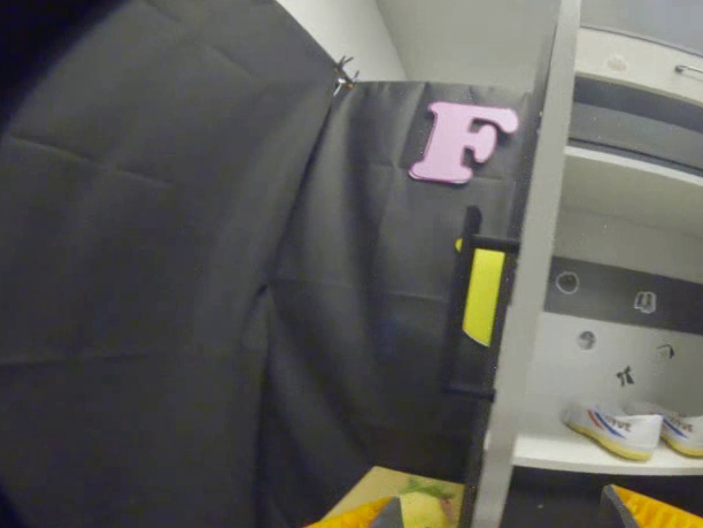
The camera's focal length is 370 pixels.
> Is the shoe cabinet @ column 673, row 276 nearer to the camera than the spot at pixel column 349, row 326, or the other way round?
shoe cabinet @ column 673, row 276
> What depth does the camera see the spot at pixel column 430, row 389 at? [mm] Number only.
950
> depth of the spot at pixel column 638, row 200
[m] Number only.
0.487
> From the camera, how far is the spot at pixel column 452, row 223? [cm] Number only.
99.6
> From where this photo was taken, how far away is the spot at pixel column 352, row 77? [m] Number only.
1.343
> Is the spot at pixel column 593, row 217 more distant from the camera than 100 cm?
No.
